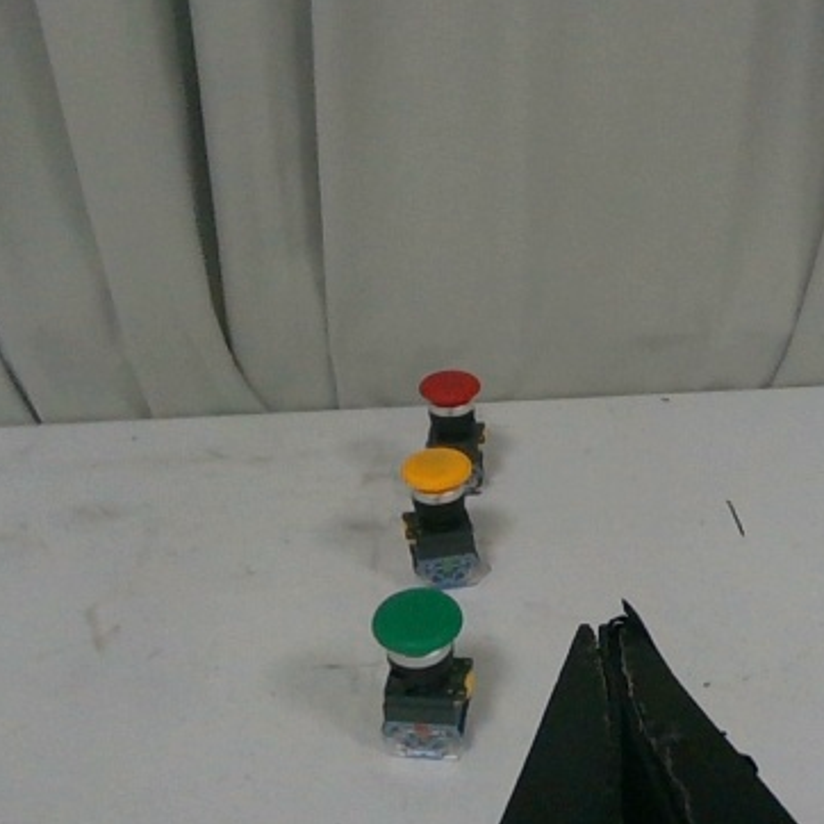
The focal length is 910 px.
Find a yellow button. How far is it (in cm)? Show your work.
Location: (433, 472)
Opposite edges: (401, 471), (472, 471)
Size in pixels = 472 - 401 = 71 px
True size: about 3.8 cm
Distance from the camera = focal length * true size / size in pixels = 910 * 3.8 / 71 = 48.7 cm
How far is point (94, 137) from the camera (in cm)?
54.2
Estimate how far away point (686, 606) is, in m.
0.49
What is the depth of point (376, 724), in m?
0.43
